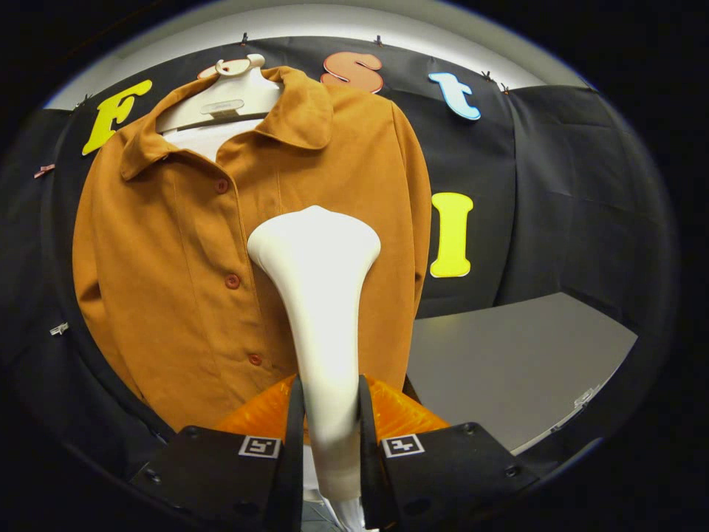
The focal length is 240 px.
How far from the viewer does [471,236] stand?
0.83m

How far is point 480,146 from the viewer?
0.74 meters

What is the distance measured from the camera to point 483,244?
85.7 centimetres

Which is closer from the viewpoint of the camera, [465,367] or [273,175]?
[273,175]

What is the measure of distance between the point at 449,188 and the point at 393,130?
0.62 m

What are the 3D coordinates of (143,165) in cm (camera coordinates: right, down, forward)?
(-19.4, -11.5, 14.1)

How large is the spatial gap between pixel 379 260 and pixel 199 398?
0.29 meters

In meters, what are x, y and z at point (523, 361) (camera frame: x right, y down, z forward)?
(0.247, 0.151, 0.257)

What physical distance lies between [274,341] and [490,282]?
0.97m

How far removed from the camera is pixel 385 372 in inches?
9.61

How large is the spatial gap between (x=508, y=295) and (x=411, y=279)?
97.5cm

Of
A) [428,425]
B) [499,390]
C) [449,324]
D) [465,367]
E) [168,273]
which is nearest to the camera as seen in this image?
[428,425]

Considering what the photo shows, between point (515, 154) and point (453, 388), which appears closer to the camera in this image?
point (453, 388)

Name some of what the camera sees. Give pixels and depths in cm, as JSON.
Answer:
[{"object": "brown button-up shirt", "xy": [171, 273], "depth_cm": 18.7}, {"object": "white garment steamer", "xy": [320, 310], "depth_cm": 13.3}]

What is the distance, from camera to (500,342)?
31.0cm

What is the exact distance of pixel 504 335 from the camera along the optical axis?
32.5 centimetres

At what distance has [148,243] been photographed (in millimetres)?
174

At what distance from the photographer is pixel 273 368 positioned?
224 mm
